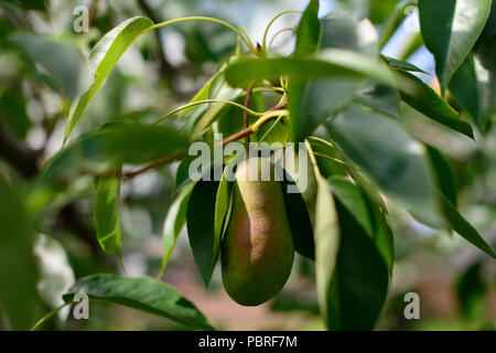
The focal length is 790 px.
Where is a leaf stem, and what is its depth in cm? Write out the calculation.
Position in the image: (207, 102)
Edge pixels: (152, 124), (262, 113)
Size in pixels = sqrt((262 - 152)^2 + (124 - 113)^2) = 111 px
Physical size: about 6.4 cm
Depth = focal length * physical size / size in pixels = 790 * 6.4 / 111 = 45.5 cm
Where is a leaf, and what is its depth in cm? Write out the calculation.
Position in the image: (306, 68)
Edge pixels: (225, 73), (386, 68)
Size in pixels = sqrt((386 - 225)^2 + (73 - 68)^2) = 161 px
Physical size: about 6.5 cm
Depth = focal length * physical size / size in pixels = 790 * 6.5 / 161 = 31.9 cm
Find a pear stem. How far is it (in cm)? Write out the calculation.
Position in the image: (246, 117)
Edge pixels: (246, 157), (248, 86)
Size in pixels = sqrt((248 - 246)^2 + (157 - 86)^2) = 71 px
Physical size: about 4.0 cm
Depth = focal length * physical size / size in pixels = 790 * 4.0 / 71 = 44.5 cm
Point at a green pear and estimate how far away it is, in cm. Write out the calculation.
Position in the image: (256, 237)
Edge pixels: (255, 305), (258, 158)
Size in pixels = sqrt((258 - 255)^2 + (305 - 158)^2) = 147 px
Physical size: about 7.9 cm
Depth = focal length * physical size / size in pixels = 790 * 7.9 / 147 = 42.5 cm
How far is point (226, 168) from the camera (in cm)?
45.6
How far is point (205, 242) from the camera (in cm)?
44.7
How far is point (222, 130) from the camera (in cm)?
51.9
